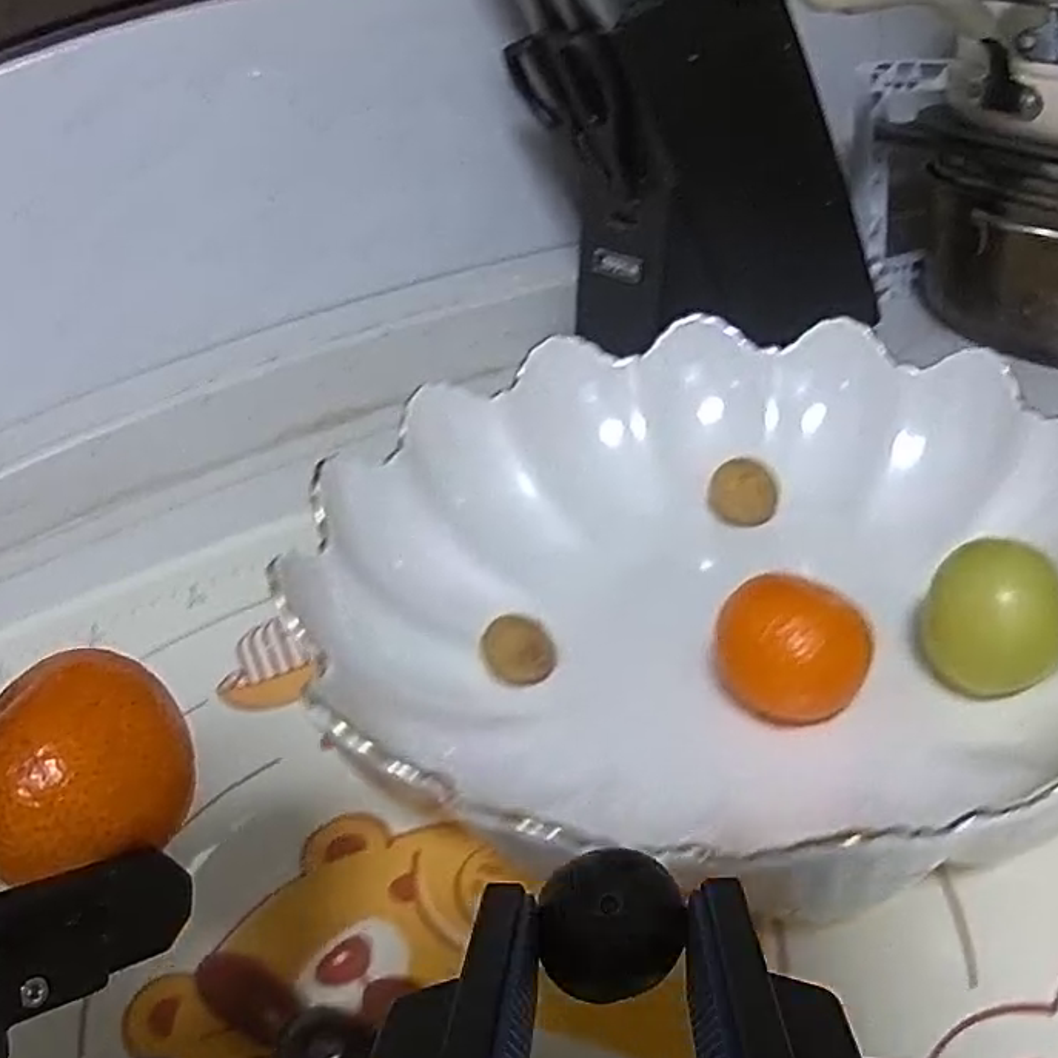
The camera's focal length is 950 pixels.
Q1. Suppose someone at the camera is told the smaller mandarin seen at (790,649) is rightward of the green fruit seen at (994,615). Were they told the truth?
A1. No.

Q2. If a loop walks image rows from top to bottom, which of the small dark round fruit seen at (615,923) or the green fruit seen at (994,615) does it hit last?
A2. The small dark round fruit.

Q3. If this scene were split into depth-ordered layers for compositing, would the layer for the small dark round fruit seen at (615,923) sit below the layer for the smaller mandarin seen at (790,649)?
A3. No.

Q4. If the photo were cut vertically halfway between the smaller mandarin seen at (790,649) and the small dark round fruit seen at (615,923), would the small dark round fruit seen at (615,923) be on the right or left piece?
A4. Left.

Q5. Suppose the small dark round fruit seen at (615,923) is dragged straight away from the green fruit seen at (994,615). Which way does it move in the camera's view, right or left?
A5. Left.

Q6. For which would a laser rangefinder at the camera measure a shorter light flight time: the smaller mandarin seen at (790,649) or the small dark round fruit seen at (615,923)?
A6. The small dark round fruit.

